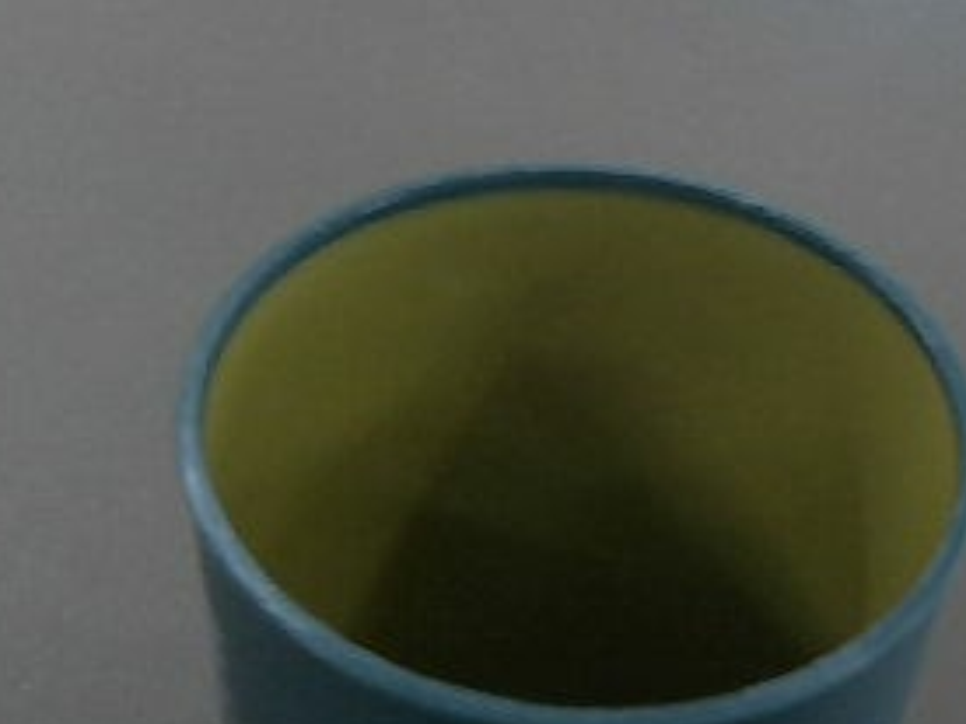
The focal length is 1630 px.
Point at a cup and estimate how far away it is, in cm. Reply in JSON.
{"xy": [579, 470], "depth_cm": 21.6}
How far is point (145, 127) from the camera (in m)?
0.367
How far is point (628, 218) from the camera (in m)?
0.198
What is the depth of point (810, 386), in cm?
19.8
